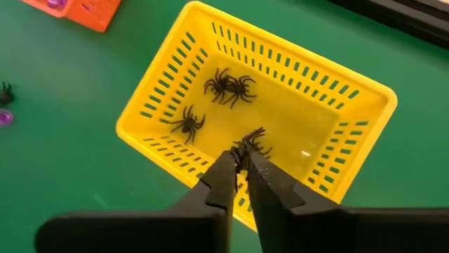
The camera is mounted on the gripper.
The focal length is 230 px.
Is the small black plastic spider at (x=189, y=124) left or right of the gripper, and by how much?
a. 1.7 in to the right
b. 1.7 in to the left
b. 1.7 in to the left

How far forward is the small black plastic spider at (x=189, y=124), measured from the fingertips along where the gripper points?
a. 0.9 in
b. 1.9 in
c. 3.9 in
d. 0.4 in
c. 3.9 in

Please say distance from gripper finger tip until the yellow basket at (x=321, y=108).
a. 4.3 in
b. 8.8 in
a. 4.3 in

